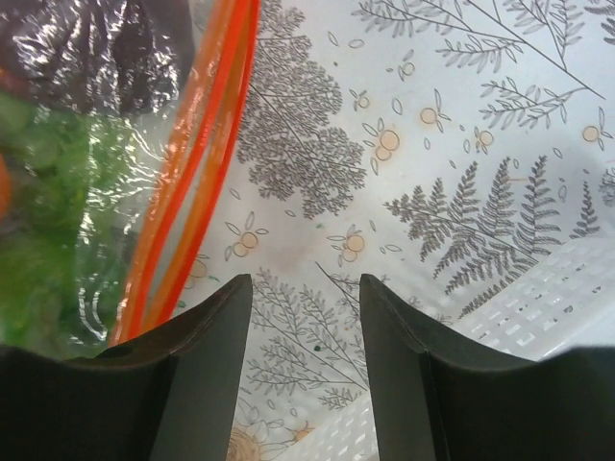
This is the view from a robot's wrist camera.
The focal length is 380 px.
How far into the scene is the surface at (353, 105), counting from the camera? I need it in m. The depth is 0.202m.
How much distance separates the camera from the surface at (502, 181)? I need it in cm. It's roughly 20.8cm from the lens.
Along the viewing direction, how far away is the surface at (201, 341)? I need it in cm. Approximately 8.2cm.
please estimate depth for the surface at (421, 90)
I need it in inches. About 7.8in from the camera.
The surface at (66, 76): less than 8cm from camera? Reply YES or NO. NO
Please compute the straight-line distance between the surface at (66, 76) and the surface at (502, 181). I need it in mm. Somewhere around 235mm.
